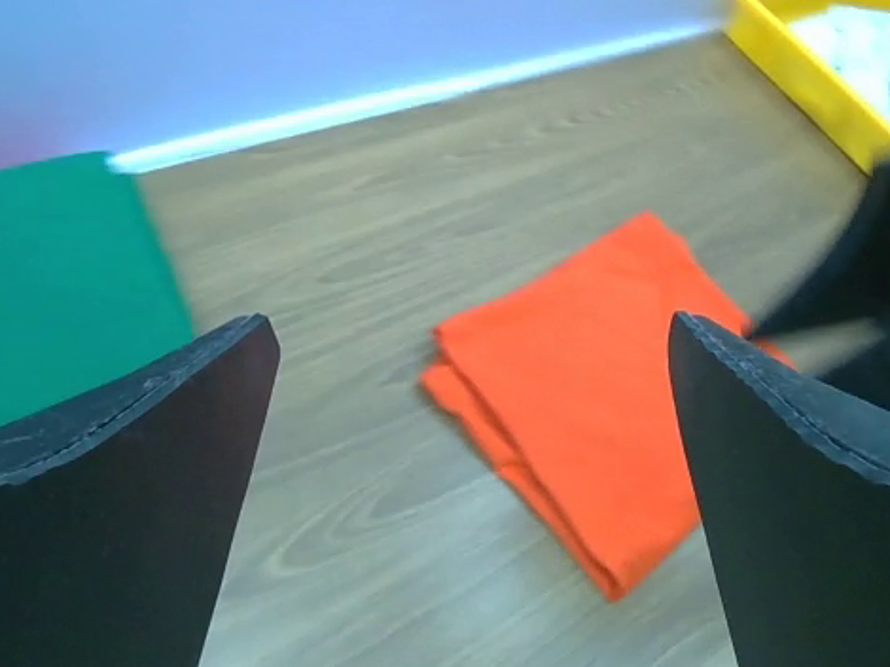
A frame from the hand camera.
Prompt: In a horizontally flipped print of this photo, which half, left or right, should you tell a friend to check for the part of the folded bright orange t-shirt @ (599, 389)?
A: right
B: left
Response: B

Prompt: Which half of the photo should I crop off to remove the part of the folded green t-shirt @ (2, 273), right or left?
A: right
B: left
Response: B

